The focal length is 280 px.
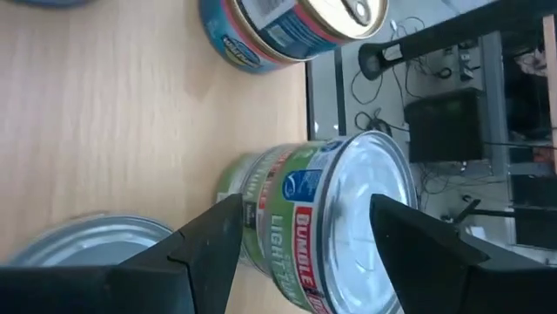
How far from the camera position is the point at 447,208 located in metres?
2.482

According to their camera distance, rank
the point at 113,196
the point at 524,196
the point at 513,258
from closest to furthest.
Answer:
1. the point at 513,258
2. the point at 113,196
3. the point at 524,196

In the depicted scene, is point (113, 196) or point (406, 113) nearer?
point (113, 196)

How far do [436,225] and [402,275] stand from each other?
17 mm

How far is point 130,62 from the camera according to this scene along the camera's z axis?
15.3 centimetres

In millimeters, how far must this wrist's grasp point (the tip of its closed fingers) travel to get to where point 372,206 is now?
23

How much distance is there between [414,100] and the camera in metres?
2.248

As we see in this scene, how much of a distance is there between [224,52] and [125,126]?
0.076m

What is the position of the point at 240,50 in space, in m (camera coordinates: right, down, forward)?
(-0.025, -0.066, 0.171)

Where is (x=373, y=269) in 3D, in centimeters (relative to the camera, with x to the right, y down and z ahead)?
(4.0, 4.9, 12.4)

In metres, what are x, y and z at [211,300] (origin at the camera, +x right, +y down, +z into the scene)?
(-0.019, 0.037, 0.074)

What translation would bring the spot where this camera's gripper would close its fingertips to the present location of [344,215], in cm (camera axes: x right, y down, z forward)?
(1.5, 0.5, 0.6)

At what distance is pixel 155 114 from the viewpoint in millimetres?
160

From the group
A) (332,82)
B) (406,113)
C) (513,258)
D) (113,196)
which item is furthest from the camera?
(406,113)

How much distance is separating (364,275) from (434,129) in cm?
216.4

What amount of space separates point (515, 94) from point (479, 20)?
921 mm

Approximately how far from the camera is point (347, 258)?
114mm

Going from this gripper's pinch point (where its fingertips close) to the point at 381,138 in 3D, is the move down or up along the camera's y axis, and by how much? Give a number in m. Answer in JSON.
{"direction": "up", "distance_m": 0.028}

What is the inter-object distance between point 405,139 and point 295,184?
2195mm

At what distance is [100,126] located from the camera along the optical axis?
14.3cm

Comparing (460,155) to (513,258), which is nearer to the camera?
(513,258)

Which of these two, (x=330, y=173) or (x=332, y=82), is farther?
(x=332, y=82)

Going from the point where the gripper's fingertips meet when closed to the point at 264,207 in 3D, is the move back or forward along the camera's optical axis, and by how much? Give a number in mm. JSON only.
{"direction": "forward", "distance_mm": 26}

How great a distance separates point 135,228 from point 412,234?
109 mm

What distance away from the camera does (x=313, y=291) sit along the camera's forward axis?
0.110m

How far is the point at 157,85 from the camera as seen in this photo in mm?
161

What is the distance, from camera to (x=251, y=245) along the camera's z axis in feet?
0.472
